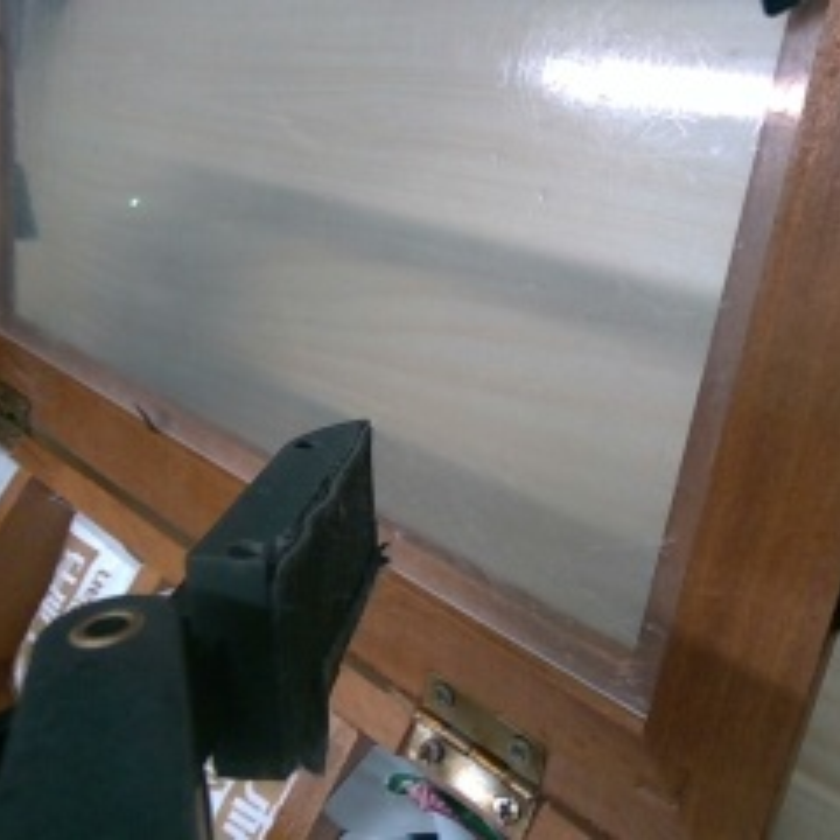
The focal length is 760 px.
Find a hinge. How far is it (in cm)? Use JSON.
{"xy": [484, 761], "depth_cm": 11.7}
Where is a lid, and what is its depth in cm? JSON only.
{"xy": [533, 236], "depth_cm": 22.4}
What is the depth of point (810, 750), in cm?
14.5
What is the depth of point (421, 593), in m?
0.126
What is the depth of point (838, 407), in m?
0.075
